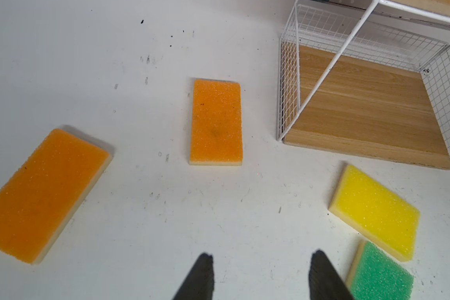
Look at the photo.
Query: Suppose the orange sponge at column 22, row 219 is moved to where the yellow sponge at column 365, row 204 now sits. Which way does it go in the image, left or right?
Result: Right
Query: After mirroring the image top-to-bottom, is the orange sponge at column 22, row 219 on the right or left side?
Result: Left
